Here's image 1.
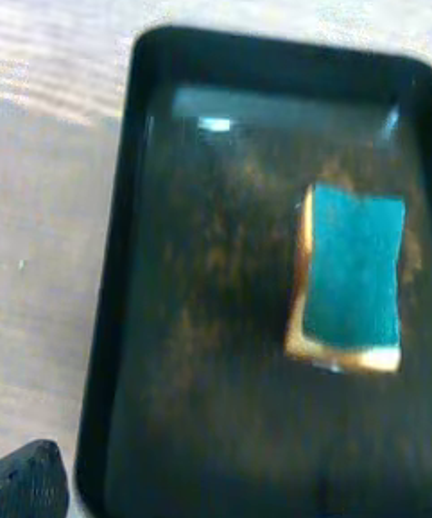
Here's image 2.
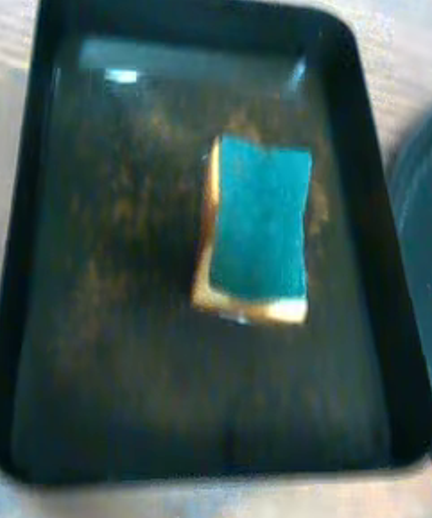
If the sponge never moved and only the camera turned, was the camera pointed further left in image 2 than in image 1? no
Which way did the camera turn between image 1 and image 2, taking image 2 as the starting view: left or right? left
